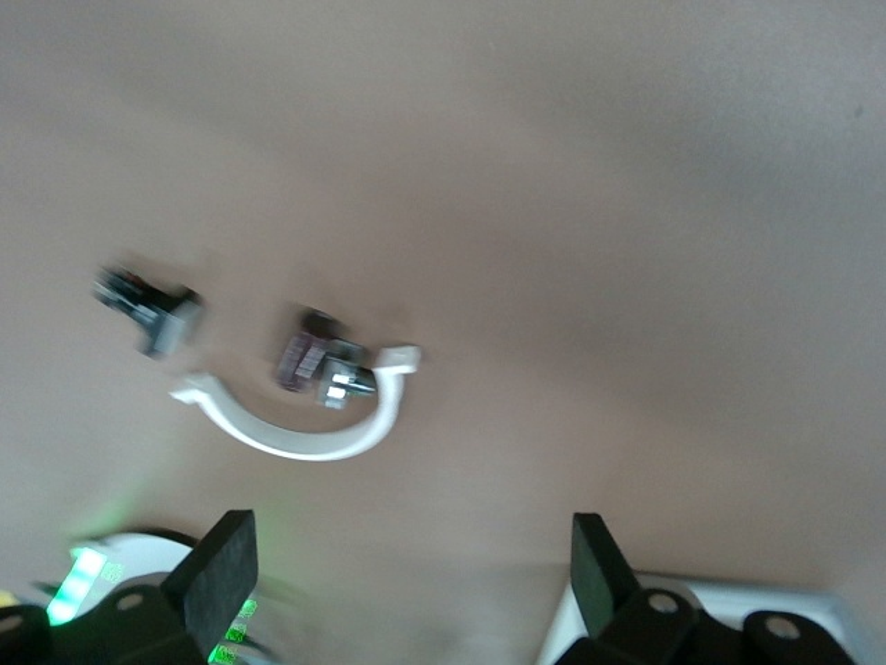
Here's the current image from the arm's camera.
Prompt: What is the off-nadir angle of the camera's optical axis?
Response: 35 degrees

